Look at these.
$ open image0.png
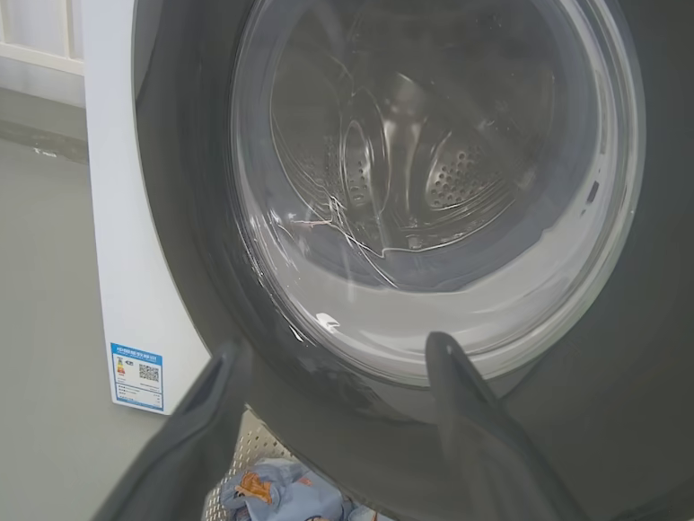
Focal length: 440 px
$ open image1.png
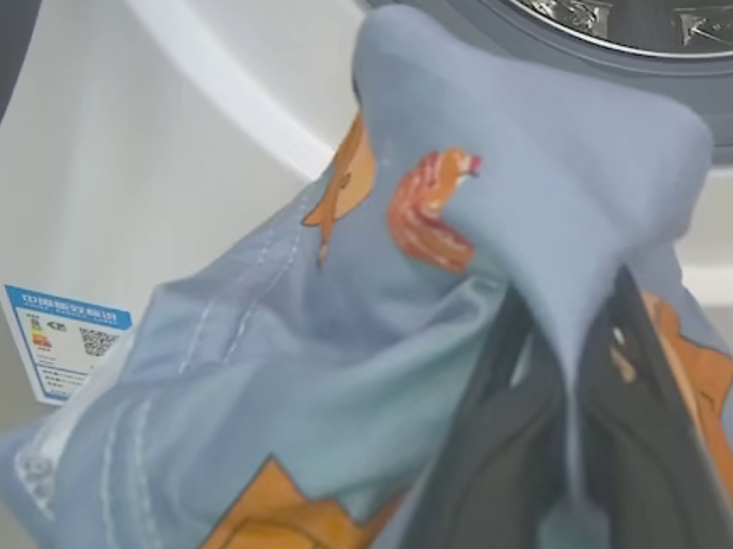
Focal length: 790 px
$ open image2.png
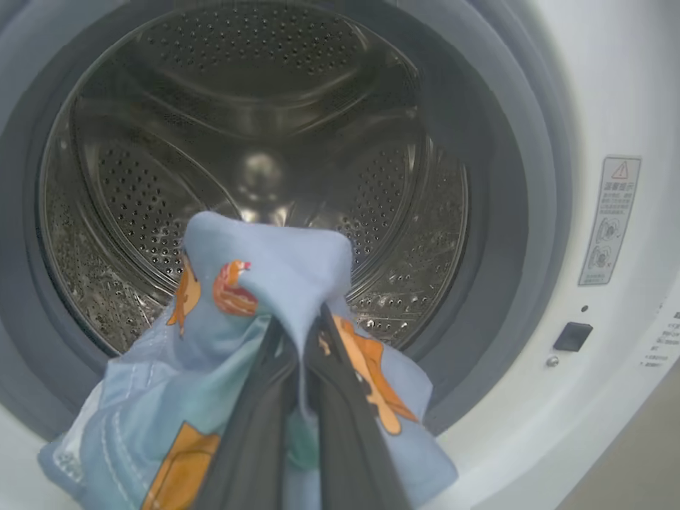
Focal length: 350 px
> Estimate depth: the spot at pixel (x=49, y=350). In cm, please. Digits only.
18.1
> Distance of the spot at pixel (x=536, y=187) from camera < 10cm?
Nope.
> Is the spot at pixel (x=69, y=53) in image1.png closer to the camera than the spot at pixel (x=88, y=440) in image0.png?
Yep.
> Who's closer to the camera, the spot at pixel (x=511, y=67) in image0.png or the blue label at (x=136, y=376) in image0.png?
spot at pixel (x=511, y=67) in image0.png
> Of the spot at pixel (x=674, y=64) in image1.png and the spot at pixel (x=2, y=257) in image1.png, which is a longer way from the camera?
spot at pixel (x=2, y=257) in image1.png
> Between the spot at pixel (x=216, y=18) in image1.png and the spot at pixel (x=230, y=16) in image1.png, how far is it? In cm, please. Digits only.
0.6
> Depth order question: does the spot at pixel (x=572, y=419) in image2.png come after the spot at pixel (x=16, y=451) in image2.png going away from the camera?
Yep.
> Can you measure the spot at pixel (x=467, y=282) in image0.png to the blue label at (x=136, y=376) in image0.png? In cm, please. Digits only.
43.3
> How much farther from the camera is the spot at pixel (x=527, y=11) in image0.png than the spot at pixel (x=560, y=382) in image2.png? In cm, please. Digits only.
8.7
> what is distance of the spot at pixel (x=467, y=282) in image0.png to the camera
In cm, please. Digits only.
48.1
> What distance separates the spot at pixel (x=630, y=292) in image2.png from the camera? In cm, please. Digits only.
24.0
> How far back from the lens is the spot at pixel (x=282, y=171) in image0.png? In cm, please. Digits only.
44.3
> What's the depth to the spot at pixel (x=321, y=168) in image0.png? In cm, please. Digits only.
45.1
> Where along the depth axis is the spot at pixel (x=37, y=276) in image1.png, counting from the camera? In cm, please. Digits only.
47.2
